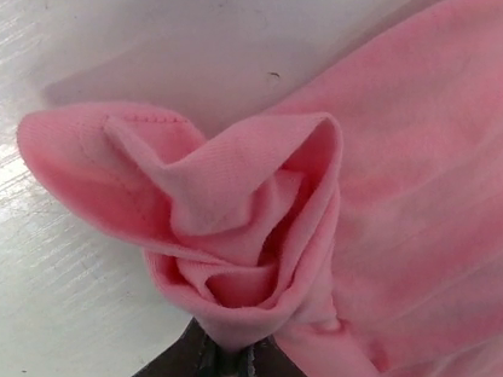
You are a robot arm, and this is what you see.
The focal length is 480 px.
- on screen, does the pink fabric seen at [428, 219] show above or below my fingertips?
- above
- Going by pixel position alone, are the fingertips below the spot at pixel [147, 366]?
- no
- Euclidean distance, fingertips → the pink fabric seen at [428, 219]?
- 2.7 inches
